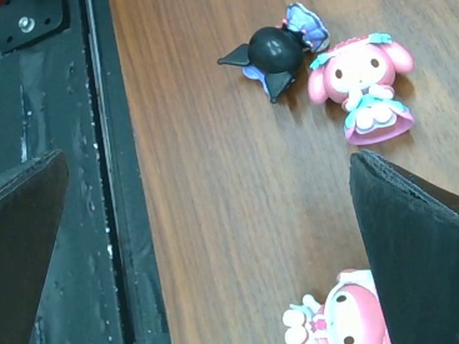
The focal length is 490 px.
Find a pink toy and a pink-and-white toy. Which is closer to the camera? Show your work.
Pink toy: at (354, 74), depth ~ 26.5 cm
Pink-and-white toy: at (343, 333), depth ~ 22.6 cm
Depths: 22.6 < 26.5
Closer: pink-and-white toy
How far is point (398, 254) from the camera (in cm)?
11.1
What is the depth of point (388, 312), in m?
0.117
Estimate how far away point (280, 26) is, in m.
0.335
